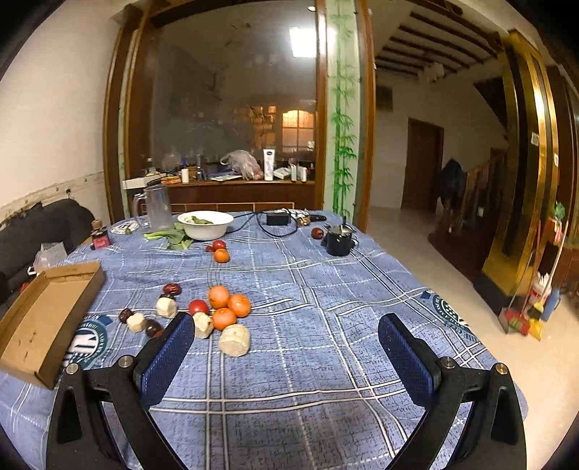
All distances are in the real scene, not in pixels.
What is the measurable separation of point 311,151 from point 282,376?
1.191m

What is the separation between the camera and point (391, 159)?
3.837 metres

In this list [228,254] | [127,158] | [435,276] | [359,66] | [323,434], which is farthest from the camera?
[435,276]

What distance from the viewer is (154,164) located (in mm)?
1279

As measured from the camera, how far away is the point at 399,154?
3778 mm

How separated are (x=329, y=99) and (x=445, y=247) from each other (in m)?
2.485

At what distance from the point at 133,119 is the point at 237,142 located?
30.83 inches

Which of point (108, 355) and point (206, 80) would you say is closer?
point (108, 355)

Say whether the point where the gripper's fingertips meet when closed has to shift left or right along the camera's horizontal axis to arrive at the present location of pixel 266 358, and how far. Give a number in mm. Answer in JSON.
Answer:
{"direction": "left", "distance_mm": 24}

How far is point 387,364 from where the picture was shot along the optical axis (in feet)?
0.719

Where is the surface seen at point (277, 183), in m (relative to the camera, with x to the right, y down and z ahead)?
(-0.044, -0.330, 1.074)

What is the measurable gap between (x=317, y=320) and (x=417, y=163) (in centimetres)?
478.6

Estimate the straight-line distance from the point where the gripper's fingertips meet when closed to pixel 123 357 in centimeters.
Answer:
9.3

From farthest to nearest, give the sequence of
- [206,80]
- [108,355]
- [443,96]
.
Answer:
[443,96] > [206,80] > [108,355]

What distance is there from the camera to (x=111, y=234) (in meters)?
0.582

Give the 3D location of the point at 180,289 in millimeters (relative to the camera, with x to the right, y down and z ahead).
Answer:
(-181, 69, 346)

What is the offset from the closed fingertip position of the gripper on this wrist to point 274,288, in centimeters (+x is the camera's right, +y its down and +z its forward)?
(-2.0, 3.0, 24.2)

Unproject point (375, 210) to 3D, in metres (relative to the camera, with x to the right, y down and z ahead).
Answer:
(1.726, -0.742, 4.000)

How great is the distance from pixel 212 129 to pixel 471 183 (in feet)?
10.161

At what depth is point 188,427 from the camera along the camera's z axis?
0.468 ft

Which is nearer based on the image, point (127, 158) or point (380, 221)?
point (127, 158)

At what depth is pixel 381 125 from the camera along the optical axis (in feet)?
11.751

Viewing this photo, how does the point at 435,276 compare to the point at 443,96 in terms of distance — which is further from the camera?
the point at 443,96

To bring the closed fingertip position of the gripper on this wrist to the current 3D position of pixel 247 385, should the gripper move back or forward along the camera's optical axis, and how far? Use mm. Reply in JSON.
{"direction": "forward", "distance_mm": 71}

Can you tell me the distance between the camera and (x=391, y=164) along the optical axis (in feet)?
12.711

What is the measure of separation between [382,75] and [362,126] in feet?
12.471

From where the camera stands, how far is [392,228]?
315.0 centimetres
